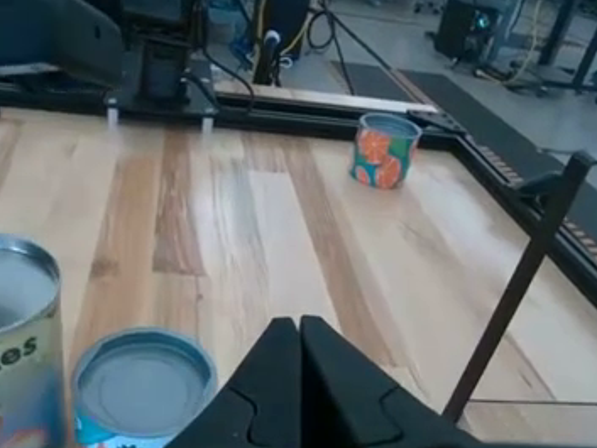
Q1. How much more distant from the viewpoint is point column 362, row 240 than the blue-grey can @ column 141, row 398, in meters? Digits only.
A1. 0.253

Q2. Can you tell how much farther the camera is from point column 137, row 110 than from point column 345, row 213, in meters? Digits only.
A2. 0.083

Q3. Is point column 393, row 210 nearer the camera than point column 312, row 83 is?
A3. Yes.

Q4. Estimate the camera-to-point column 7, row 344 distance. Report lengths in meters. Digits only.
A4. 0.195

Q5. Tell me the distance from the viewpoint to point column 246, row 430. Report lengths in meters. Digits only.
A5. 0.062

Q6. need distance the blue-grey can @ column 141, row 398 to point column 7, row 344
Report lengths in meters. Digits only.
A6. 0.062

